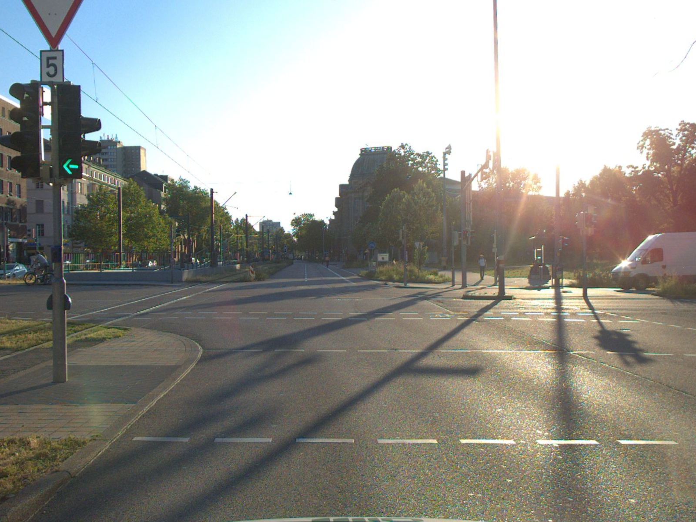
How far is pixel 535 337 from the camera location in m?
13.7

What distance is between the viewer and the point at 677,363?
1091 centimetres

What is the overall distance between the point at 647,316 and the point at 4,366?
16.1 metres

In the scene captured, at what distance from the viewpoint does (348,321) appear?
1721 cm

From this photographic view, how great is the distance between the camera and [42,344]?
12724 mm

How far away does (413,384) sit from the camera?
8.66 meters

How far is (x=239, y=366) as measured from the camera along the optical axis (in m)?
9.97

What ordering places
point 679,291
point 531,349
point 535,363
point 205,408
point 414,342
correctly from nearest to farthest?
point 205,408, point 535,363, point 531,349, point 414,342, point 679,291

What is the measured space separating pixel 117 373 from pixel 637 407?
6.30m

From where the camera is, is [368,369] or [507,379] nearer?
[507,379]

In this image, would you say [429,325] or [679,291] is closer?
[429,325]

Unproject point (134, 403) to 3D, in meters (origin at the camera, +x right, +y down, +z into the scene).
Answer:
(-2.22, 1.42, 7.24)

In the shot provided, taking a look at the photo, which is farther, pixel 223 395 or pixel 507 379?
pixel 507 379

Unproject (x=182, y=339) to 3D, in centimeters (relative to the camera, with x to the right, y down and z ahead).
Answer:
(-307, 139, 1291)

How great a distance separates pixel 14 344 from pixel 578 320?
1299 cm

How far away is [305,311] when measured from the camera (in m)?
20.2

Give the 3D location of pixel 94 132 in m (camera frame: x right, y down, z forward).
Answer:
(-3.18, -1.53, 8.72)

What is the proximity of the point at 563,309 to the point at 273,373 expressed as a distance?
13738 mm

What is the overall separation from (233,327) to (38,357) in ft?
17.4

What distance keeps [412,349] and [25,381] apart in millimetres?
6068

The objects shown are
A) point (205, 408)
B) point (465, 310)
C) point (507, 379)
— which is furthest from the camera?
point (465, 310)

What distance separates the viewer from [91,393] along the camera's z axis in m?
7.83

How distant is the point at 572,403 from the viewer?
7625mm
